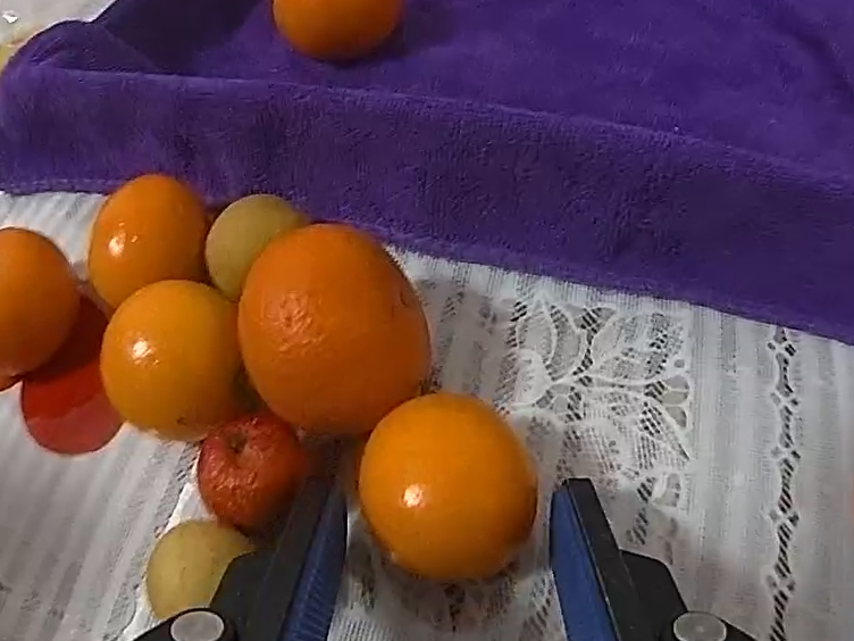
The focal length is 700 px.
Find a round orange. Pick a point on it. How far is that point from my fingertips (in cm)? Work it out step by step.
Where the fingertips would meet: at (453, 512), depth ≈ 12.9 cm
Round orange: at (334, 339), depth ≈ 12.2 cm
Ahead = object depth − fingertip depth = 12.2 − 12.9 = -0.7 cm
Right of the fingertips ≈ -2.1 cm
Down from the fingertips ≈ -3.3 cm
Straight-line distance = √(ahead² + right² + down²) = √((-0.7)² + (-2.1)² + (-3.3)²) = 4.0 cm
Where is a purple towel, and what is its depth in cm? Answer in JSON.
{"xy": [631, 67], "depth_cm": 20.7}
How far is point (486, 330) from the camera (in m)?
0.157
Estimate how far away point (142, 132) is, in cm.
17.5
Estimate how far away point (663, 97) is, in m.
0.198
